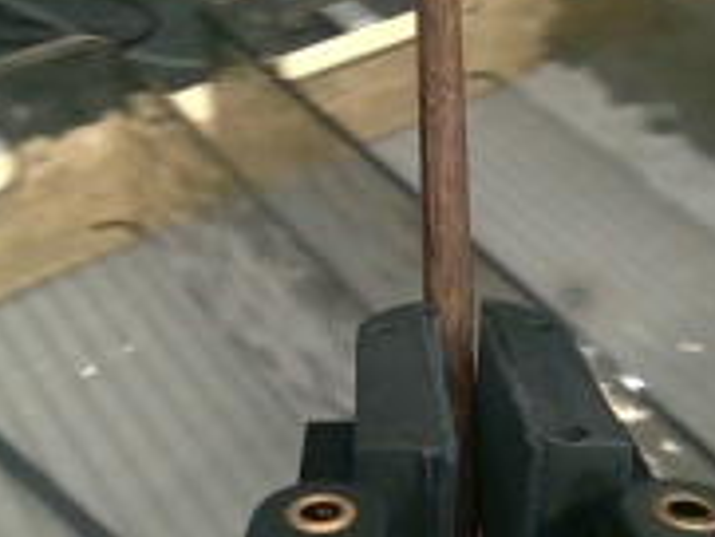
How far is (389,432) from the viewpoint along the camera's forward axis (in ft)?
0.262

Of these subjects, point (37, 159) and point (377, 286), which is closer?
point (377, 286)

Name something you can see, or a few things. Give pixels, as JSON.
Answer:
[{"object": "brown wooden chopstick", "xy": [448, 144]}]

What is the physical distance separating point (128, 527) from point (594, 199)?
0.219 m

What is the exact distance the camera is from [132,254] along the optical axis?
30.5 cm

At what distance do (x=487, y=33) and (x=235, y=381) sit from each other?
0.205 m

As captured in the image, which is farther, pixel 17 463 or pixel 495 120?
pixel 495 120

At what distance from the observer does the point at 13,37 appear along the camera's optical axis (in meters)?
1.547

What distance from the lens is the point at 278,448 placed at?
10.01 inches

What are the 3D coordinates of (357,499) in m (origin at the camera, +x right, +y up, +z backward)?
(0.000, -0.020, -0.073)

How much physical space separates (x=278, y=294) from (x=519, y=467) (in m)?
0.161

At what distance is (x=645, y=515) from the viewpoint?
69mm

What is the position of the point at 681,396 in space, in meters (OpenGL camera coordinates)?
(0.108, -0.043, -0.280)

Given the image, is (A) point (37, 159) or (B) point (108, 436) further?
(A) point (37, 159)

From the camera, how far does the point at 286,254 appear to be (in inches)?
8.75

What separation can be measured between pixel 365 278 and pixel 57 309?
0.344ft

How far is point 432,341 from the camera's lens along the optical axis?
10.0cm

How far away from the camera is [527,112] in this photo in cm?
38.4
